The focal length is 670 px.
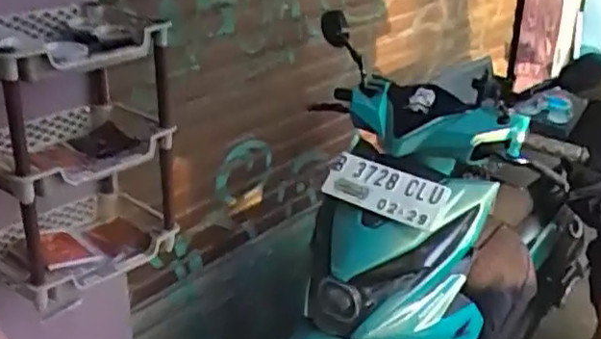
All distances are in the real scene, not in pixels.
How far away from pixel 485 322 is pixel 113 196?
0.839m

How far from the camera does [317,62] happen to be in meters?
1.438

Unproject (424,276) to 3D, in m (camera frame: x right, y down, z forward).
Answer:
(0.236, 0.204, 1.287)

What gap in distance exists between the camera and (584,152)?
1233mm

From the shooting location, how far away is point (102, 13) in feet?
2.878

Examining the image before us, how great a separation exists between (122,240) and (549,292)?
51.04 inches

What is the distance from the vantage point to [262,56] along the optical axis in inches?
56.17

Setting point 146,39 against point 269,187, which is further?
point 269,187

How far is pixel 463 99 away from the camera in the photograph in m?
1.279

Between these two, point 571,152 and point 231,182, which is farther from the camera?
point 231,182

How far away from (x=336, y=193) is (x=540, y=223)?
0.624 metres

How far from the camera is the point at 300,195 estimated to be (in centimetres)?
158.9

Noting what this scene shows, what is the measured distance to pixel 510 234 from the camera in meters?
1.489

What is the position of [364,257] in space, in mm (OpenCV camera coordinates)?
(124, 170, 1307)

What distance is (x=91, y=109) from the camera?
3.097 feet

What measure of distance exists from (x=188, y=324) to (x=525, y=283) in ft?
2.531

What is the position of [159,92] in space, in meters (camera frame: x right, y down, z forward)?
(-0.189, -0.102, 0.900)

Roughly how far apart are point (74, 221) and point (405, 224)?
60.4cm

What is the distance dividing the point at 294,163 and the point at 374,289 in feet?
1.359

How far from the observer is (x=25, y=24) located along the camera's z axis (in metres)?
0.834

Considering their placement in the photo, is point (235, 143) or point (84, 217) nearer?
point (84, 217)

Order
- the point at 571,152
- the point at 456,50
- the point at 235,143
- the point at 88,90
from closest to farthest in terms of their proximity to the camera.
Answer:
the point at 88,90 → the point at 571,152 → the point at 235,143 → the point at 456,50

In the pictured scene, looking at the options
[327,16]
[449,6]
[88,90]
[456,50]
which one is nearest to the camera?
[88,90]
